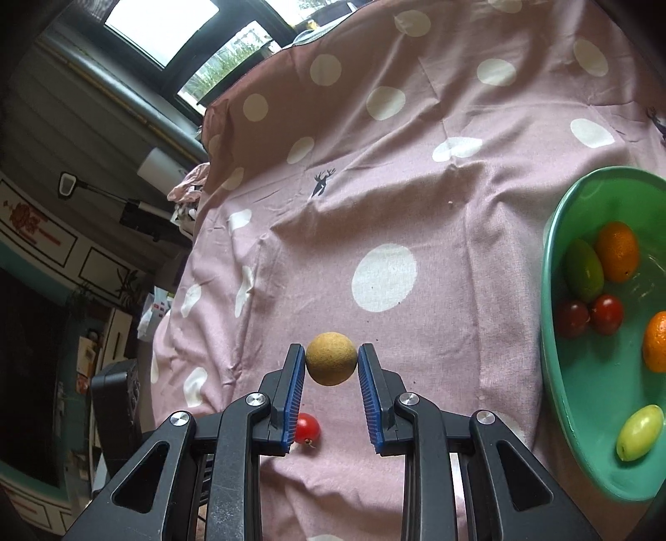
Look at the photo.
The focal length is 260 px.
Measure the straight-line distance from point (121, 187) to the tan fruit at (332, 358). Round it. 161 cm.
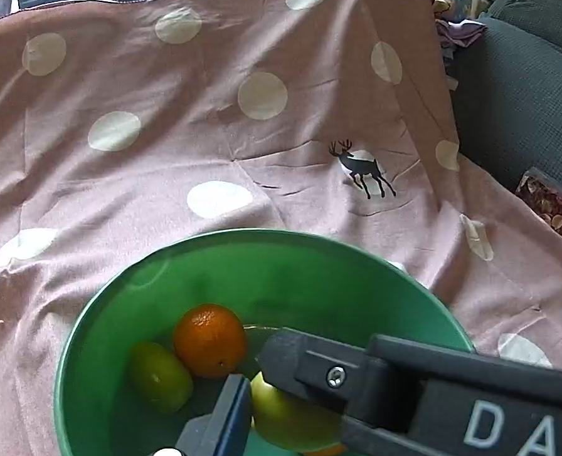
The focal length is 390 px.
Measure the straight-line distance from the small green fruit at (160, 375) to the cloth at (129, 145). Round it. 32 cm.
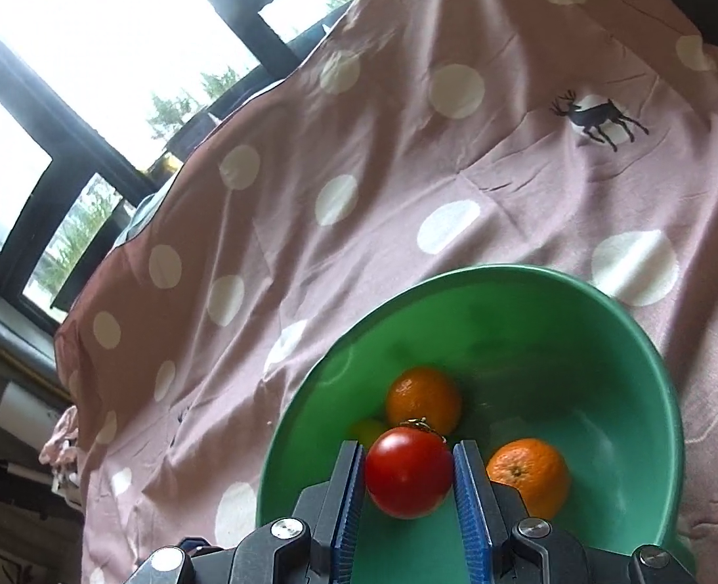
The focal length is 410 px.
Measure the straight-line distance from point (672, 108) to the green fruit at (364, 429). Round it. 41 cm.
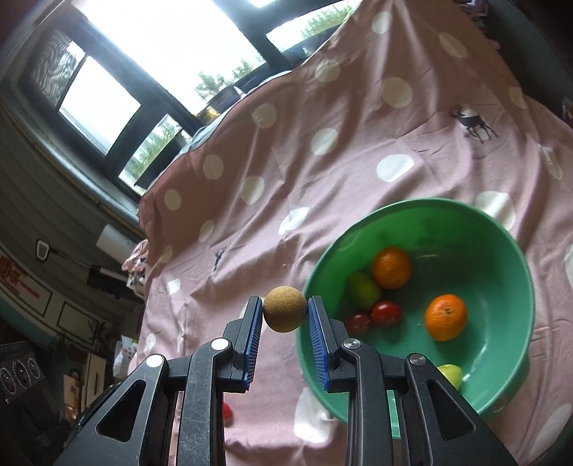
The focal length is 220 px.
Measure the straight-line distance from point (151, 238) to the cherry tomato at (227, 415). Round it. 65 cm.
